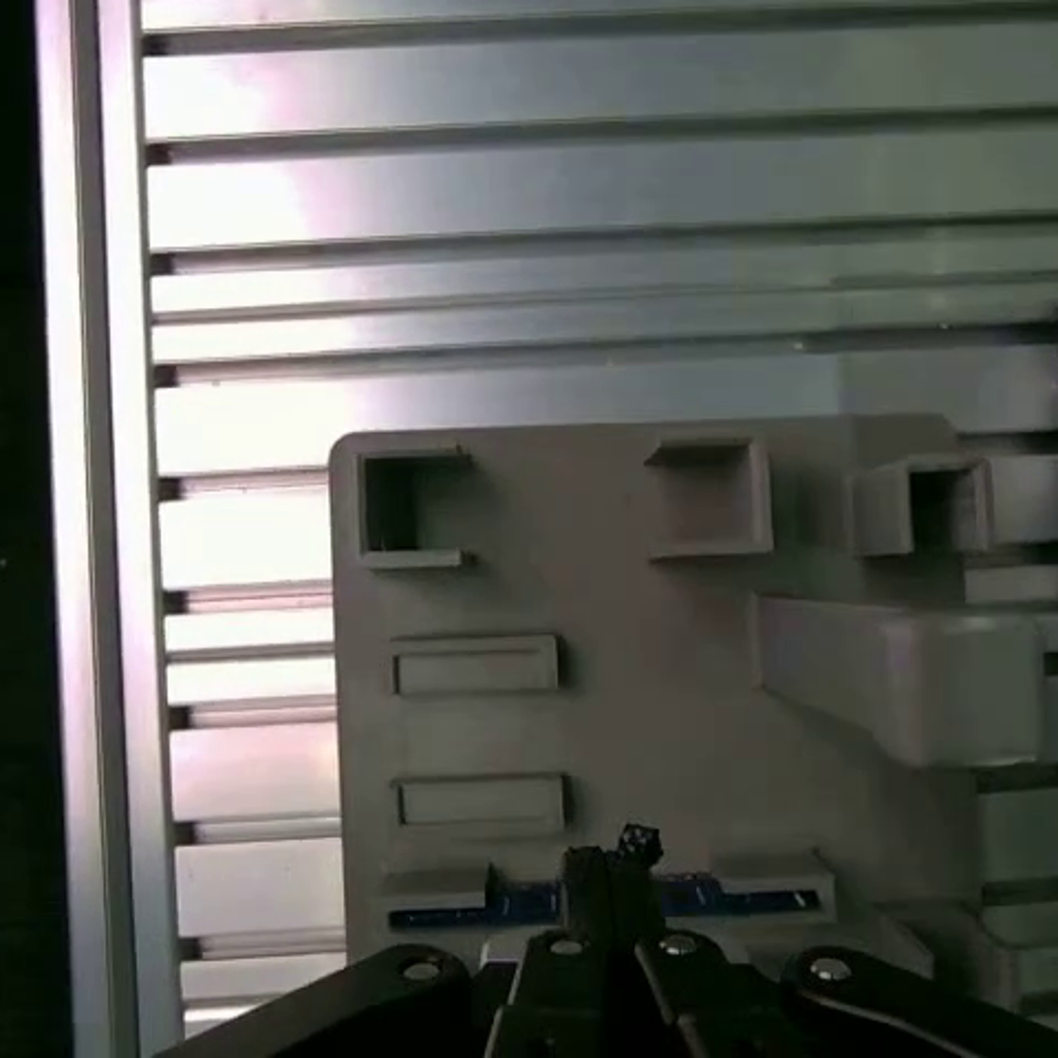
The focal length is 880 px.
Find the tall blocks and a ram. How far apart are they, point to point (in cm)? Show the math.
Tall blocks: at (887, 673), depth ~ 16.7 cm
Ram: at (732, 895), depth ~ 27.2 cm
Difference across the image ~ 8.6 cm
Depth difference = 27.2 - 16.7 = 10.5 cm
Distance = sqrt(difference across the image**2 + depth difference**2) = sqrt(8.6**2 + 10.5**2) = 13.6 cm
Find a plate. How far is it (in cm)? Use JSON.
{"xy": [578, 554], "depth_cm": 29.7}
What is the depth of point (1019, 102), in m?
0.313
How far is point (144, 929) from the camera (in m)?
0.297
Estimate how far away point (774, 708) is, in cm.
29.8
